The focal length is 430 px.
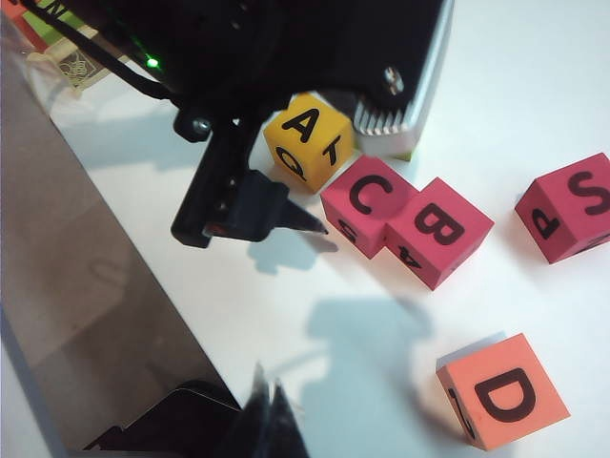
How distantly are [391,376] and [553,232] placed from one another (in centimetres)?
15.2

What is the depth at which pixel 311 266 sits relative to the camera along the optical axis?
351mm

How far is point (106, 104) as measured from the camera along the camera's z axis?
1.468 ft

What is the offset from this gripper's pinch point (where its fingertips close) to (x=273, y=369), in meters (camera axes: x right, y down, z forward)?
(-0.019, 0.069, 0.230)

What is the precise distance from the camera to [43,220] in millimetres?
1310

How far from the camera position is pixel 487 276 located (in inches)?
12.91

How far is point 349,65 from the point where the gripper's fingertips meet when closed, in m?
0.11

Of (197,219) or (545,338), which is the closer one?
(197,219)

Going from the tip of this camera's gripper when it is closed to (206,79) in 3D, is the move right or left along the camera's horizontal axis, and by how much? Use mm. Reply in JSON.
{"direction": "left", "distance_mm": 34}

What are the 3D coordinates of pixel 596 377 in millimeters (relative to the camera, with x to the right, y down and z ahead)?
(192, 101, 292)

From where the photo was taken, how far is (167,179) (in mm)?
403

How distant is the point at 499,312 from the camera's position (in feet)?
1.04

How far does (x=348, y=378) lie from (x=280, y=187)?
17.4 centimetres

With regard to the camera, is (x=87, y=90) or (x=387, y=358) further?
(x=87, y=90)

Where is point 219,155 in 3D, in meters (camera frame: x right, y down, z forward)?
(-0.041, -0.033, 0.196)

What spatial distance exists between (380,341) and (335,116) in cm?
17.5

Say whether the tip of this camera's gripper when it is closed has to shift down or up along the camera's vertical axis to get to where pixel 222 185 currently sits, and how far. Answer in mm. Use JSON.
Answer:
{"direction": "up", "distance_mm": 56}

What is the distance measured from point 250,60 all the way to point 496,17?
33.8 centimetres

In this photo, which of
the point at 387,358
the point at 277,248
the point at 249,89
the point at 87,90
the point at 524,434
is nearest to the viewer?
the point at 249,89

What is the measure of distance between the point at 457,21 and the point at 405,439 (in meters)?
0.37

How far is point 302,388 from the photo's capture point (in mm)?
318

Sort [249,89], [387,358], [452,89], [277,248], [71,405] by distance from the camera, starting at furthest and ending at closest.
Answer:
[71,405] > [452,89] > [277,248] > [387,358] > [249,89]

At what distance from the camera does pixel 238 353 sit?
334mm

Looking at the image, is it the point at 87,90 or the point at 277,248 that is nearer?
the point at 277,248

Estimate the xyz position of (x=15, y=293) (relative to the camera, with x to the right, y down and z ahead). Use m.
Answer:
(-0.839, 0.187, 1.237)

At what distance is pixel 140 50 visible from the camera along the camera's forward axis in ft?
0.56

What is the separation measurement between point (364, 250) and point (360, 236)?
2.5 cm
